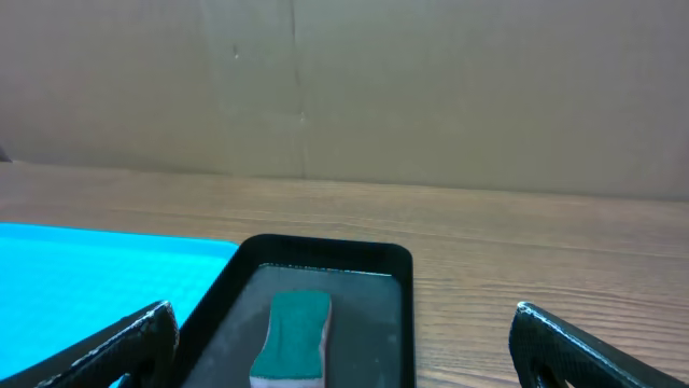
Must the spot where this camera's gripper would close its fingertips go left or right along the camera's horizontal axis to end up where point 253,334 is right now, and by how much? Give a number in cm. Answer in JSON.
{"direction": "left", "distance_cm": 8.1}

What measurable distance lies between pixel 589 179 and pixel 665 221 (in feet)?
0.360

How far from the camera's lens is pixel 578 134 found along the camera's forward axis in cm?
53.0

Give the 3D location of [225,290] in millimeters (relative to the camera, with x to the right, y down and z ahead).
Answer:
(-116, 98, 349)

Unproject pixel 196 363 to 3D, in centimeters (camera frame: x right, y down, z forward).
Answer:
(-12.3, 14.5, 29.3)

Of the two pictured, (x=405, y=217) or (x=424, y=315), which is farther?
(x=405, y=217)

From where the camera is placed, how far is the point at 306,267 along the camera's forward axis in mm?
407

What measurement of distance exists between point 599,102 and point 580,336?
56.5cm

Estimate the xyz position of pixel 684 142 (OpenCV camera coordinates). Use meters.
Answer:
(0.501, -0.072, 0.507)

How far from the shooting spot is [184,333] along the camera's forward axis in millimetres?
285

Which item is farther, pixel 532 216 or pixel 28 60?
pixel 28 60

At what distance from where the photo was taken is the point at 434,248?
1.469ft

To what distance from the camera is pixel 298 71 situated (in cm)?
56.7

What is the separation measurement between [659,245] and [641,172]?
148 millimetres

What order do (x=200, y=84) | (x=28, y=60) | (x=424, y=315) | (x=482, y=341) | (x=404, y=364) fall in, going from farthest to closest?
(x=28, y=60), (x=200, y=84), (x=424, y=315), (x=482, y=341), (x=404, y=364)

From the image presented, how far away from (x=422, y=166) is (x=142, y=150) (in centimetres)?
55.6

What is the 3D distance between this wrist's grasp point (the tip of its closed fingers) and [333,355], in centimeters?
23.2

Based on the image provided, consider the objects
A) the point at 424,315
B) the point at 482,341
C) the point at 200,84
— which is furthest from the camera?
the point at 200,84

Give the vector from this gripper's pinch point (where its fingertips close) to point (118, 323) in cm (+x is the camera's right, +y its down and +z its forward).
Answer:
(-4.9, -0.6, -1.8)

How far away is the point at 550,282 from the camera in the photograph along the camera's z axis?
384 mm

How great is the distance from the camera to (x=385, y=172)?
623mm

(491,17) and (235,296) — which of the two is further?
(491,17)

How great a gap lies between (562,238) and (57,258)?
2.137 feet

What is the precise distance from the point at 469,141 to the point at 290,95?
0.307m

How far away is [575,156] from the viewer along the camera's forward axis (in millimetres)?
546

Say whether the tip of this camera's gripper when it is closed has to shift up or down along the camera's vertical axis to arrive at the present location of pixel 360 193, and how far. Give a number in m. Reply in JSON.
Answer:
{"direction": "up", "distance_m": 0.033}

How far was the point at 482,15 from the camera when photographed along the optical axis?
1.579ft
